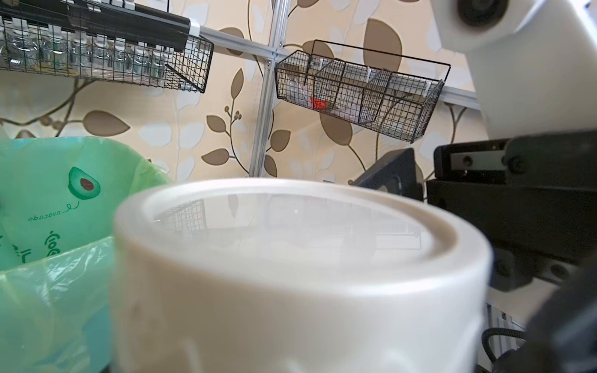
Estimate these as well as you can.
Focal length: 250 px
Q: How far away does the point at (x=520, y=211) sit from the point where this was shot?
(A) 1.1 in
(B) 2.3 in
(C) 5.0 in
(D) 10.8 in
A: C
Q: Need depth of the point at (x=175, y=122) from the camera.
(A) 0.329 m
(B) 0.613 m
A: B
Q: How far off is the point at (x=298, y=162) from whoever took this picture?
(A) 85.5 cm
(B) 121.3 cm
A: A
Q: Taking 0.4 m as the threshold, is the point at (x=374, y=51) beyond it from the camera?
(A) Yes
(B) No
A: A
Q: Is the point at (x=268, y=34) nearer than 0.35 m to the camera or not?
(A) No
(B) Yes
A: A
